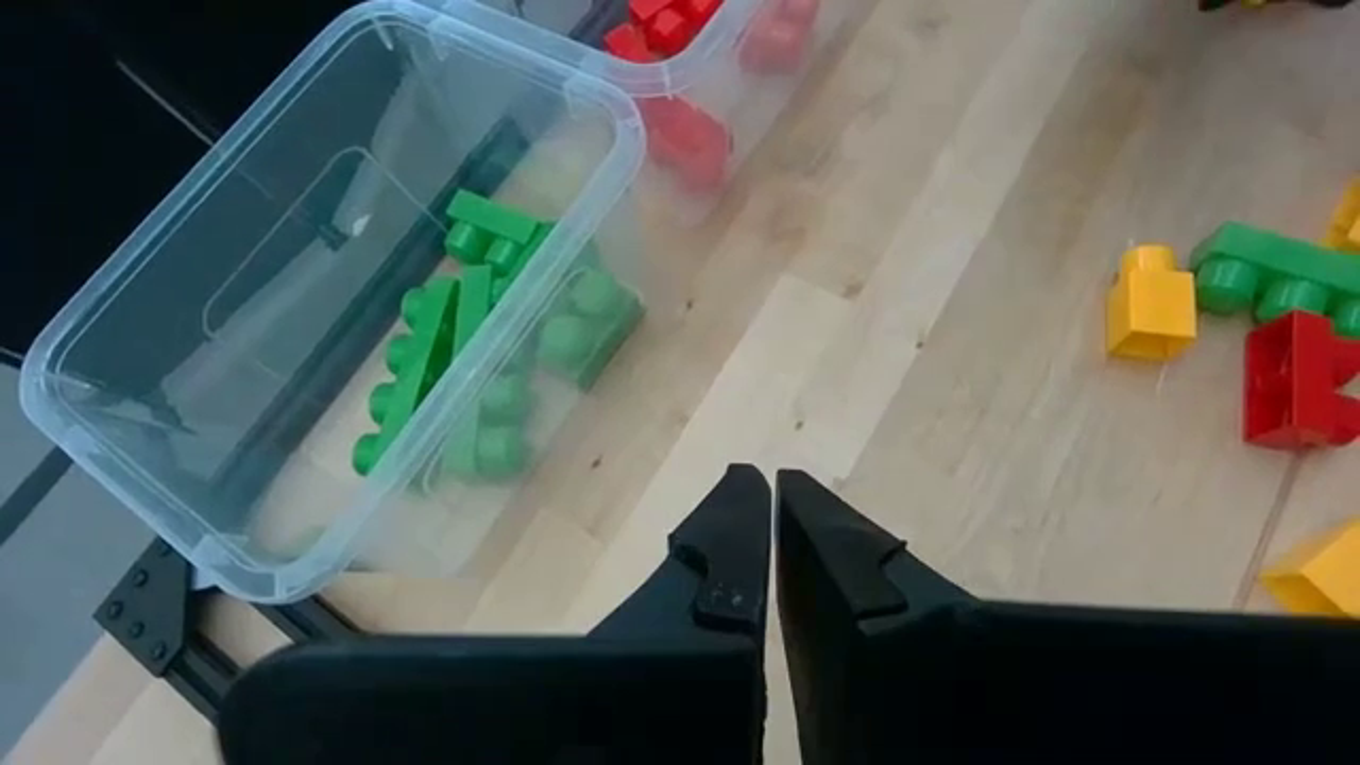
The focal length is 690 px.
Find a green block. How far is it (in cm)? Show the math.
Position in the image: (1267, 273)
Opposite edges: (1271, 319), (1286, 235)
Apparent size = sqrt((1286 - 1271)**2 + (319 - 235)**2) = 85 px
Real size ~ 4.3 cm
Distance from the camera = focal length * real size / apparent size = 690 * 4.3 / 85 = 34.9 cm
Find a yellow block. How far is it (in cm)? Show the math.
Position in the image: (1150, 307)
Opposite edges: (1150, 245), (1150, 360)
Apparent size = 360 - 245 = 115 px
Real size ~ 6.1 cm
Distance from the camera = focal length * real size / apparent size = 690 * 6.1 / 115 = 36.6 cm
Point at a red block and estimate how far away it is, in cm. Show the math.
Position in the image: (1301, 415)
Opposite edges: (1301, 313), (1301, 447)
Apparent size = 447 - 313 = 134 px
Real size ~ 6.6 cm
Distance from the camera = focal length * real size / apparent size = 690 * 6.6 / 134 = 34.0 cm
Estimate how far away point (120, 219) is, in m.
1.270
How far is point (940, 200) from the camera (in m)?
0.427
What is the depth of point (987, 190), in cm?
42.5
